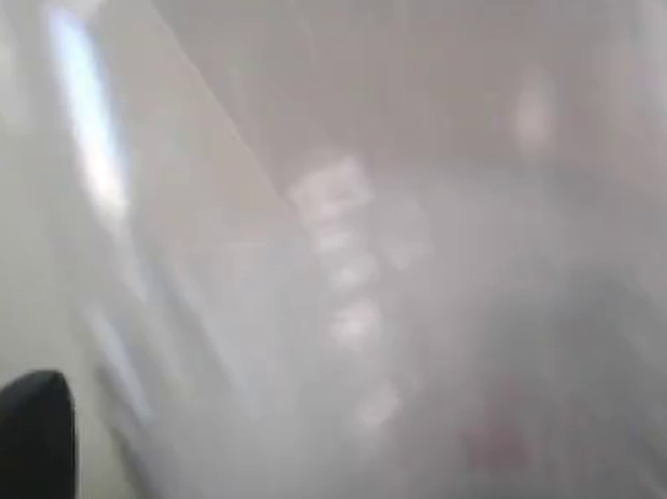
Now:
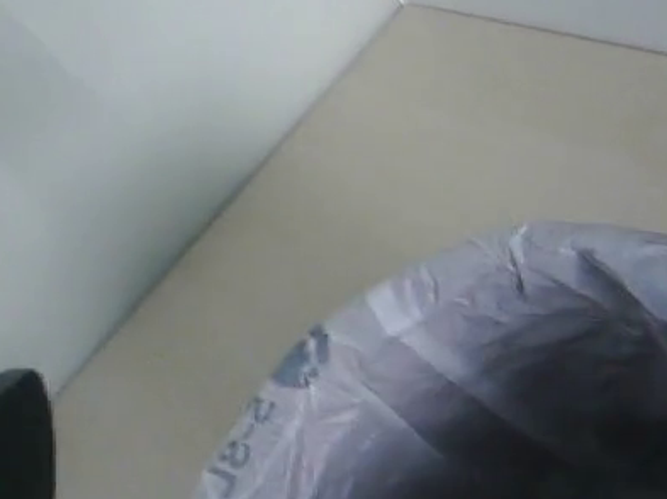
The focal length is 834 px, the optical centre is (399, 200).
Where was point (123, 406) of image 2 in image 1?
out of view
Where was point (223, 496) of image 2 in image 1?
out of view
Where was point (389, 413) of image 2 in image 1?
out of view
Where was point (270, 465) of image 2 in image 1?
out of view
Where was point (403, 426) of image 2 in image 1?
out of view
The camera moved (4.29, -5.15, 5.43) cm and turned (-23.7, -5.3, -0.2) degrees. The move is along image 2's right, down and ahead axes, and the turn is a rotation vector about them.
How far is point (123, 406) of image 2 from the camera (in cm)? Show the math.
Same point in image 1: out of view, so can't triangulate
Depth ≈ 78.2 cm
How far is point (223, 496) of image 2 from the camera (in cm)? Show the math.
Same point in image 1: out of view, so can't triangulate
Depth ≈ 32.6 cm
